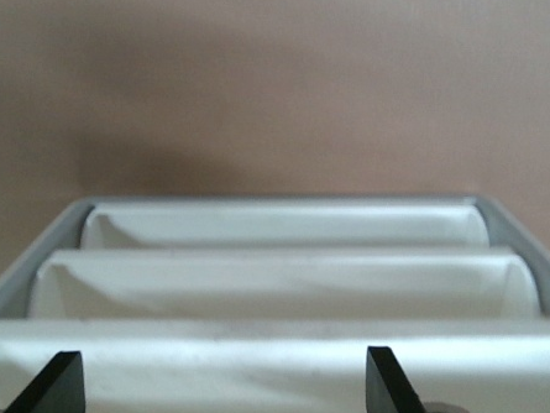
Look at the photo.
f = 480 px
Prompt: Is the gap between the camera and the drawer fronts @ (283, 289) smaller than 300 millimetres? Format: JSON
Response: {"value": true}

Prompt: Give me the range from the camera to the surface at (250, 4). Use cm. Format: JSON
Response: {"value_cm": 27}

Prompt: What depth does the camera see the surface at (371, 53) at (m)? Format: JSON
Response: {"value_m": 0.29}

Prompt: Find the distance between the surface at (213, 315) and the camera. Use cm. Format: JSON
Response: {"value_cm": 26}

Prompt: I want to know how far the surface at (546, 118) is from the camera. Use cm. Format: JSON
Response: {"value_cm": 31}

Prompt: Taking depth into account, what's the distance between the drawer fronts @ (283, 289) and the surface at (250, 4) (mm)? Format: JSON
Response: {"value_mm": 164}

